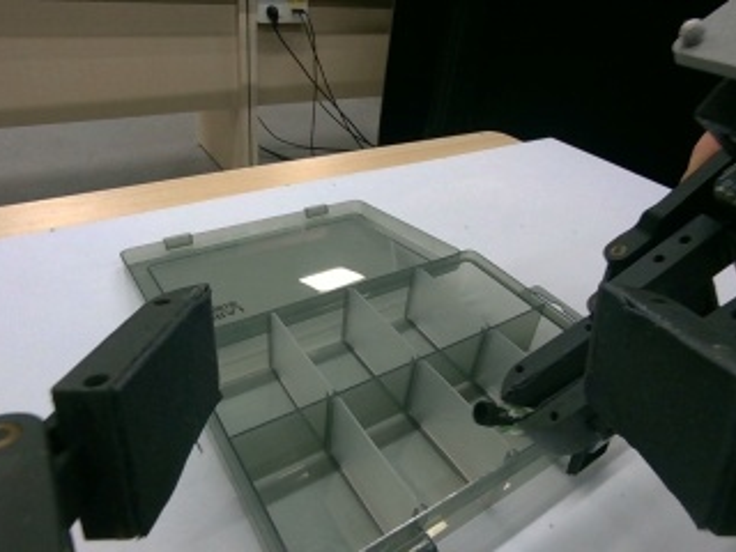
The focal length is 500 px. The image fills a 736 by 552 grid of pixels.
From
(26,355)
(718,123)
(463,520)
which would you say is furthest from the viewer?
(26,355)

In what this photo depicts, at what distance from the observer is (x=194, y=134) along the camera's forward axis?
238.6cm

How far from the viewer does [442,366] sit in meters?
0.264

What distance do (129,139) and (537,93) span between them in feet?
6.057

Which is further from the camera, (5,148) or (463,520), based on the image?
(5,148)

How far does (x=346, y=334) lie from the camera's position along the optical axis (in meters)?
0.302

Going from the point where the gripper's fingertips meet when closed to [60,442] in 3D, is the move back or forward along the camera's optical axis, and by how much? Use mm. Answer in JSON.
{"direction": "back", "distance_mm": 49}

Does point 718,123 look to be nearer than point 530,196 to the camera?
Yes

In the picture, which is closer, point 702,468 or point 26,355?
point 702,468

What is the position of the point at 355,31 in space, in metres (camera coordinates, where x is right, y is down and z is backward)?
(-0.042, -0.823, -1.671)

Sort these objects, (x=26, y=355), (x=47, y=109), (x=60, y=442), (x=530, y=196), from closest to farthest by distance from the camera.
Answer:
(x=60, y=442) < (x=26, y=355) < (x=530, y=196) < (x=47, y=109)

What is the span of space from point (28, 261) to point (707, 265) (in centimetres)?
39.2

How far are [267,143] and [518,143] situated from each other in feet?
5.687

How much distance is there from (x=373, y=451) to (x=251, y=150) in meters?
1.689

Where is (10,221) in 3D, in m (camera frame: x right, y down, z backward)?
(-0.305, -0.046, -0.420)

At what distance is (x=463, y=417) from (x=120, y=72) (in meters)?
1.592

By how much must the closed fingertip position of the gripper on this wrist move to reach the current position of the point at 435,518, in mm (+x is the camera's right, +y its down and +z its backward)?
(17, 83, -73)

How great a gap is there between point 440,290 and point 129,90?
5.009 feet

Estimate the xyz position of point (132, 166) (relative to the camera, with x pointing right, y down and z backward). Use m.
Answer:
(-0.974, -0.452, -2.049)

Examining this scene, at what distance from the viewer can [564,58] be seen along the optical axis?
1149 mm

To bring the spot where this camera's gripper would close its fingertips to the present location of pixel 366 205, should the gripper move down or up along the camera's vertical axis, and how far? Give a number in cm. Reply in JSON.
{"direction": "up", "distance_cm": 7.0}

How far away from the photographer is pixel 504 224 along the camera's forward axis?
0.462 metres

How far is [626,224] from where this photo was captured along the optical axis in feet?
1.602

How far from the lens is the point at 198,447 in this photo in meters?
0.240

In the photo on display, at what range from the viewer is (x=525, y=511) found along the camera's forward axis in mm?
229

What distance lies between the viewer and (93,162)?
2052mm

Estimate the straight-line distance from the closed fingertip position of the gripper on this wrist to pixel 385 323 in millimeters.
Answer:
152
